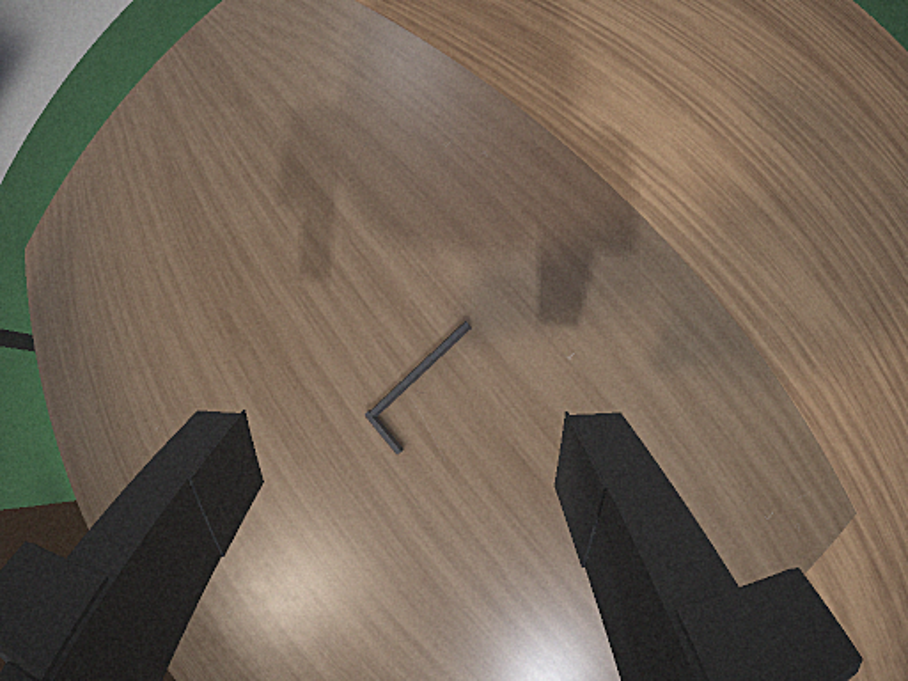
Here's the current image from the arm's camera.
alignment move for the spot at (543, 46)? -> 0.055 m to the right and 0.128 m up
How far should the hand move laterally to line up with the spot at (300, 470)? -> 0.048 m to the left
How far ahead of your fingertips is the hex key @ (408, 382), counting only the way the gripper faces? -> 0.055 m
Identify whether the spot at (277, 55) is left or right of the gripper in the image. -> left
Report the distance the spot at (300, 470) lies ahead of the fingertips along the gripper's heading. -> 0.050 m
